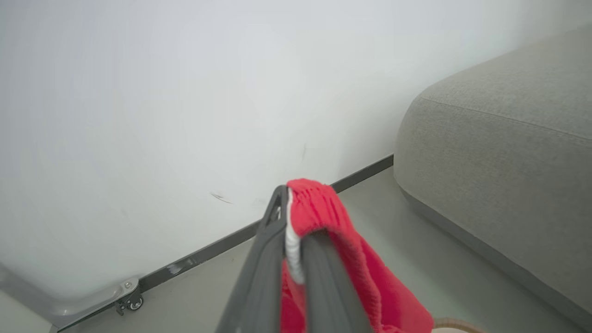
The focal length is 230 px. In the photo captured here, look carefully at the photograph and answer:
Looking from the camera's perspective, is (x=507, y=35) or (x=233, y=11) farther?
(x=507, y=35)

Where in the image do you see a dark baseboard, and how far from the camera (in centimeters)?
(231, 240), 67.6 centimeters

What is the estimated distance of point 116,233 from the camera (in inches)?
20.83

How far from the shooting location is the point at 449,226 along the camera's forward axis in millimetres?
485

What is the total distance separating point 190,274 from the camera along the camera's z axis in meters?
0.636

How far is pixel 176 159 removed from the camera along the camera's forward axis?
0.518 metres

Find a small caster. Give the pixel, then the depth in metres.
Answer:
(134,302), 0.561 metres

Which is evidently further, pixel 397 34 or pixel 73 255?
pixel 397 34

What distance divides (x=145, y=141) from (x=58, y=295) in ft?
1.525

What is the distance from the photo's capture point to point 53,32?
348 millimetres

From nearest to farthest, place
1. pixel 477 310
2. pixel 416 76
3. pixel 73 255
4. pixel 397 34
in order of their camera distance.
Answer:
pixel 477 310 → pixel 73 255 → pixel 397 34 → pixel 416 76

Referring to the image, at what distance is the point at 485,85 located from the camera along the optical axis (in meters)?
0.368

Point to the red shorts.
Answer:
[352, 268]

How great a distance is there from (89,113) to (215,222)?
37.4cm

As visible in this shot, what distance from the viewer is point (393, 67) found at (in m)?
0.640

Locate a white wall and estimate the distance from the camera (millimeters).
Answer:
[162,93], 451 millimeters

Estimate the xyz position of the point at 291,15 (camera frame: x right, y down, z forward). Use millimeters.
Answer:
(-10, -352, 479)

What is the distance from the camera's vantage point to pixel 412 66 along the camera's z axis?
0.663 metres

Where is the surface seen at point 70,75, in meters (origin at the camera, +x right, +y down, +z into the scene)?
(-0.409, -0.185, 0.381)

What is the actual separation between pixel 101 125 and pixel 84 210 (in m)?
0.202

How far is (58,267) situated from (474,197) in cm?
90.4
